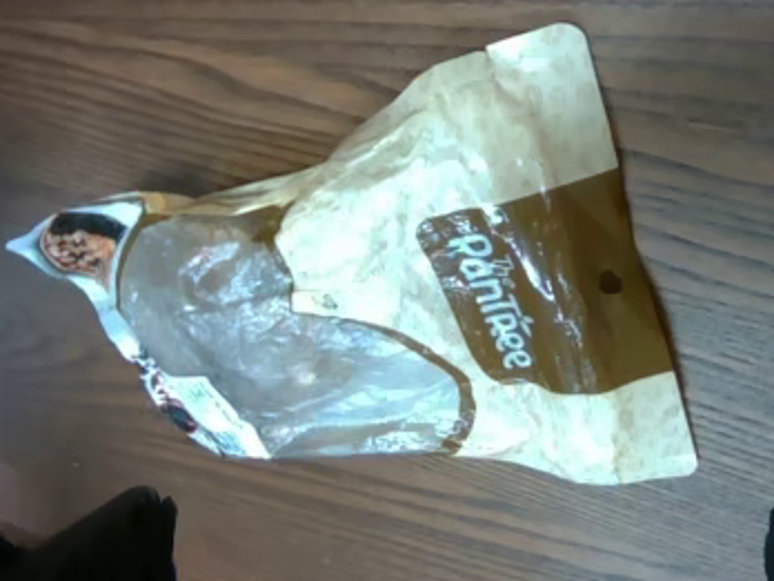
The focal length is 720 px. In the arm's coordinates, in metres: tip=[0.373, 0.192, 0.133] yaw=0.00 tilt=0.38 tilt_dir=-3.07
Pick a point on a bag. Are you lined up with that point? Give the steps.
Bag: pixel (388, 301)
Spot straight below the gripper: (667, 188)
Gap right in the picture ≈ -0.080 m
Gap up in the picture ≈ -0.040 m
Picture right, in the arm's axes = (cos(yaw), sin(yaw)) = (cos(0.00), sin(0.00)) = (1.000, 0.000)
Picture up, in the arm's axes = (-sin(yaw), cos(yaw)) = (0.000, 1.000)
Move = gap right × picture right + gap up × picture up = -0.080 × (1.000, 0.000) + (-0.040) × (0.000, 1.000) = (-0.080, -0.040) m
Target = tip + move = (0.373, 0.192) + (-0.080, -0.040) = (0.293, 0.152) m
Distance to move = √((-0.080)² + (-0.040)²) = 0.089 m
Lined up (within 0.02 m)? 0.089 ≥ 0.02, so no
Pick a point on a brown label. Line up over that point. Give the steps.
Brown label: pixel (534, 263)
Spot straight below the gripper: (667, 188)
Gap right in the picture ≈ -0.034 m
Gap up in the picture ≈ -0.022 m
Picture right, in the arm's axes = (cos(yaw), sin(yaw)) = (cos(0.00), sin(0.00)) = (1.000, 0.000)
Picture up, in the arm's axes = (-sin(yaw), cos(yaw)) = (0.000, 1.000)
Move = gap right × picture right + gap up × picture up = -0.034 × (1.000, 0.000) + (-0.022) × (0.000, 1.000) = (-0.034, -0.022) m
Target = tip + move = (0.373, 0.192) + (-0.034, -0.022) = (0.339, 0.170) m
Distance to move = √((-0.034)² + (-0.022)²) = 0.040 m
Already lined up (within 0.02 m)? 0.040 ≥ 0.02, so no
